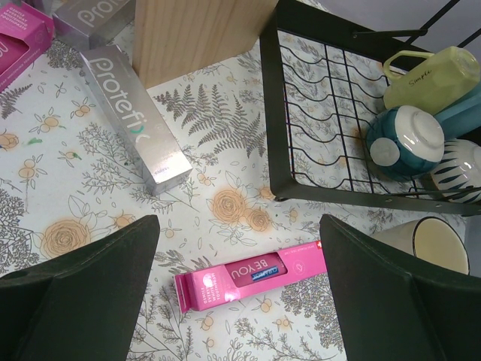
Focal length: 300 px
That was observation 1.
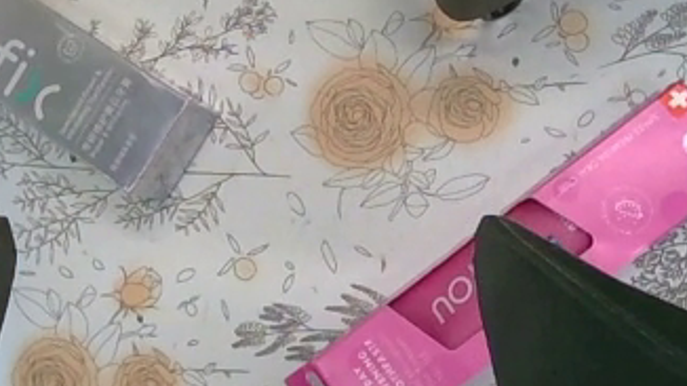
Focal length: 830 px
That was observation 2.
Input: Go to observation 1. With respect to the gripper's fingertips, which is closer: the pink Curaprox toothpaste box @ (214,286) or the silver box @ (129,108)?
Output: pink Curaprox toothpaste box
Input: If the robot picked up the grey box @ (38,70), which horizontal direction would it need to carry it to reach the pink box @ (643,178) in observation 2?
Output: right
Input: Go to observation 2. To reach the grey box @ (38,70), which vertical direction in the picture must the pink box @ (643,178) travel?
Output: up
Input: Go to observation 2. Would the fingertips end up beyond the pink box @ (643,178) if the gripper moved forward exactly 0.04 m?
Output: No.
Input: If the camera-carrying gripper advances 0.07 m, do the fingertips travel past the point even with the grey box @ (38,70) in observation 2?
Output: No.
